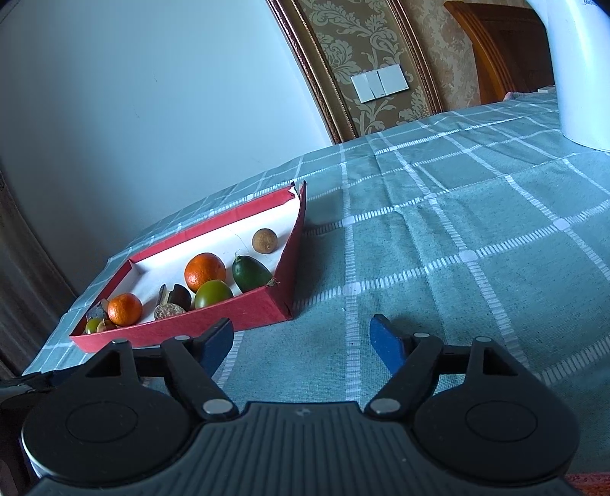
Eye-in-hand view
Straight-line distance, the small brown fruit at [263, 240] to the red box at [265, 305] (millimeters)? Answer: 107 millimeters
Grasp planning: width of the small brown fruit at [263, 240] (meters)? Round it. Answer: 0.03 meters
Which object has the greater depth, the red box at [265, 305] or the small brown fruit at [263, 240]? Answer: the small brown fruit
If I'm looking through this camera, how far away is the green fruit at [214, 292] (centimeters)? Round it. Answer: 22 centimeters
